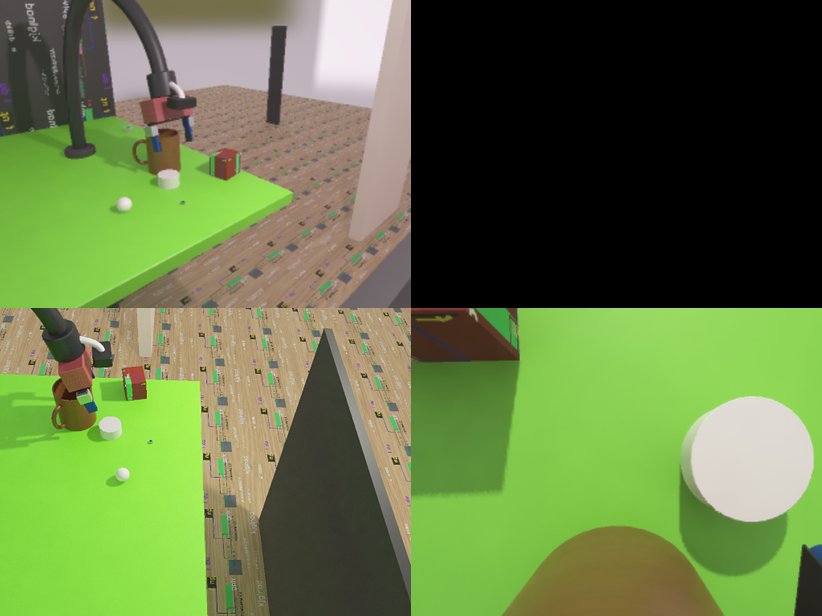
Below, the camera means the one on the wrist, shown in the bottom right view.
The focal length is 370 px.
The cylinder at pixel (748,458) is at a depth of 15 cm.
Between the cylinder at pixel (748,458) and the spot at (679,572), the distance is 5 cm.
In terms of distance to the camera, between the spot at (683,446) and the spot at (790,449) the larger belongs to the spot at (683,446).
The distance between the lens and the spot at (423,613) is 18 cm.
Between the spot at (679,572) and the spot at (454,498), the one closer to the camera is the spot at (679,572).
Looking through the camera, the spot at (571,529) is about 18 cm away.
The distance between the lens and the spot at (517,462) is 18 cm.
